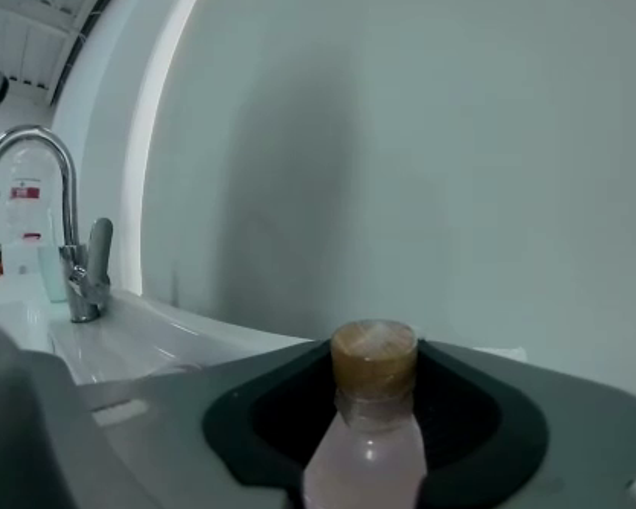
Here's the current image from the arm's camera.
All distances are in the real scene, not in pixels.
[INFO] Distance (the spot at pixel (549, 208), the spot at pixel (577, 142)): 10 cm.
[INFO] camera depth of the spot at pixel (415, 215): 25 cm.
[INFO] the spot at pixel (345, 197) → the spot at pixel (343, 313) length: 15 cm.
